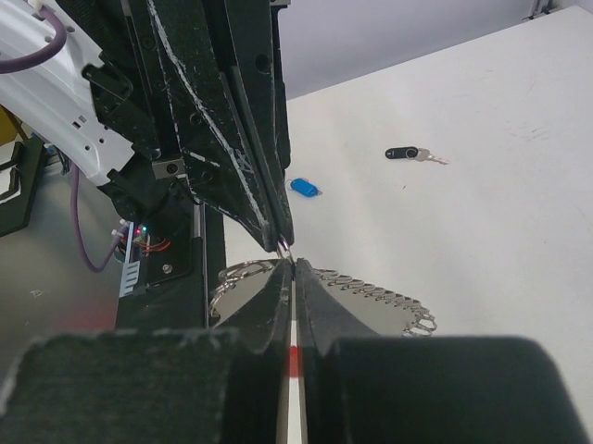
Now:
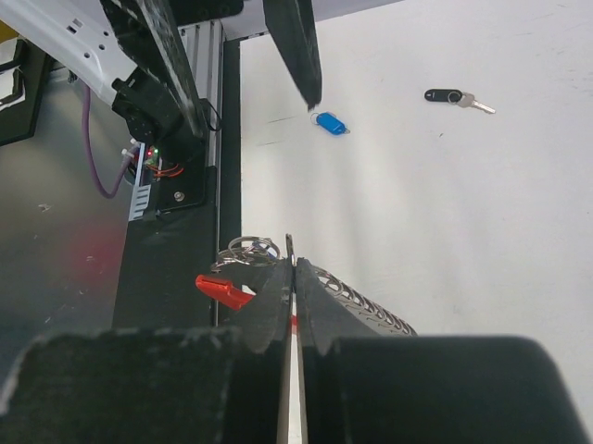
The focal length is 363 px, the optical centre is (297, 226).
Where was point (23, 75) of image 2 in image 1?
[19, 172]
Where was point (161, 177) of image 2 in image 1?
[150, 252]
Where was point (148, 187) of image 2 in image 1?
[138, 263]
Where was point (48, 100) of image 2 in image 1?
[42, 192]
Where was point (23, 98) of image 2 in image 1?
[19, 193]
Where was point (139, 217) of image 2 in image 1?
[129, 293]
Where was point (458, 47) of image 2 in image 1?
[409, 111]
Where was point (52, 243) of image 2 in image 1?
[43, 328]
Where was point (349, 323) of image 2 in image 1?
on the gripper
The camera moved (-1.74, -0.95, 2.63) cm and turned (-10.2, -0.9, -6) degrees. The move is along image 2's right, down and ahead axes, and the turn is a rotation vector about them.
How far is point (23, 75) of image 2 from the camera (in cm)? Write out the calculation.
Match in image 1: (19, 172)
Lens distortion: small
Without the rotation = (19, 172) rotated by (10.2, 0.9, 6) degrees = (25, 74)
Disparity in x = 25 - 23 = 2 px, too small to triangulate
Depth ≈ 70.7 cm
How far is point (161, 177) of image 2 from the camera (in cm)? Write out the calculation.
Match in image 1: (150, 252)
Lens distortion: small
Without the rotation = (150, 252) rotated by (10.2, 0.9, 6) degrees = (157, 172)
Disparity in y = 172 - 177 = -5 px, too small to triangulate
Depth ≈ 51.8 cm
